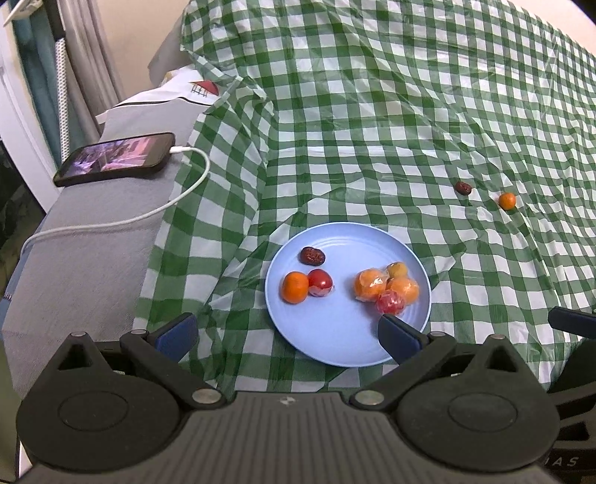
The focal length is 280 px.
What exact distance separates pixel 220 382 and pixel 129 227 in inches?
7.03

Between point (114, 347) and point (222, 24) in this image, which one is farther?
point (222, 24)

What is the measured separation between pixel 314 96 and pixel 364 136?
5.45 inches

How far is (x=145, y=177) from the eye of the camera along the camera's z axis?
0.867ft

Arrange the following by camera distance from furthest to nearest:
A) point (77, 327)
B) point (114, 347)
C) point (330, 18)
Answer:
1. point (330, 18)
2. point (77, 327)
3. point (114, 347)

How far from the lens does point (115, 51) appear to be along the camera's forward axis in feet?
2.02

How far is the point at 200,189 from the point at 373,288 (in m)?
0.23

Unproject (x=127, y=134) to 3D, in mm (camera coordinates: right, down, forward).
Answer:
(-237, -166, 330)

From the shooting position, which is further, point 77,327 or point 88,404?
point 77,327

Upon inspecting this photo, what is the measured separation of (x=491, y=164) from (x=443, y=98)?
0.614ft

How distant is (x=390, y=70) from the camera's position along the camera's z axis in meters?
0.47

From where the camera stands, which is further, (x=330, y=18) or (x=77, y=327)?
(x=330, y=18)

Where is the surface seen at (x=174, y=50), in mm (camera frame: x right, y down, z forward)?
(-281, -480, 503)

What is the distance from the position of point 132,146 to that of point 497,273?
20.66 inches

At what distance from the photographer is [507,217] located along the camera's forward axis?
1.276ft

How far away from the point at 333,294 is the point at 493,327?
0.22 meters

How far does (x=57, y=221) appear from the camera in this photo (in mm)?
209

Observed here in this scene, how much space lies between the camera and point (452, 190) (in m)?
0.45

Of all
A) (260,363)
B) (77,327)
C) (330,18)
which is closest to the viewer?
(77,327)

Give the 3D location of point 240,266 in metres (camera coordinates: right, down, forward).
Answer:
(-0.063, 0.023, 0.351)

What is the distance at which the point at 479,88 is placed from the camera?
486mm

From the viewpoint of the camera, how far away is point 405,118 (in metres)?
0.52

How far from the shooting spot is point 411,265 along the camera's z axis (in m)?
0.33
